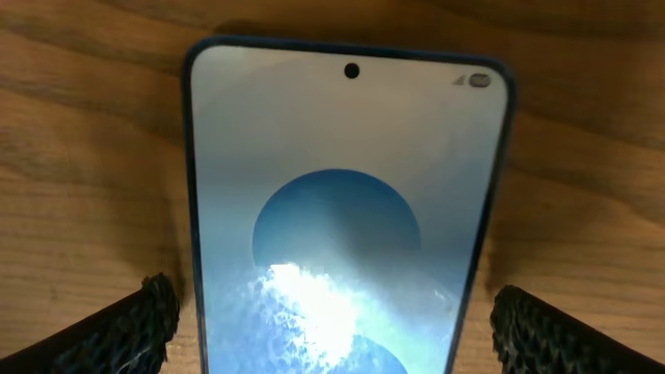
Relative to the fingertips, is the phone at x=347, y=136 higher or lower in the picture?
higher
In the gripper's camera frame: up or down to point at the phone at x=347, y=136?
up
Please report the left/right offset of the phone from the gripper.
0.4cm right
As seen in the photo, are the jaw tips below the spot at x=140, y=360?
no
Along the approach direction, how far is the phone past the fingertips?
roughly 0.9cm
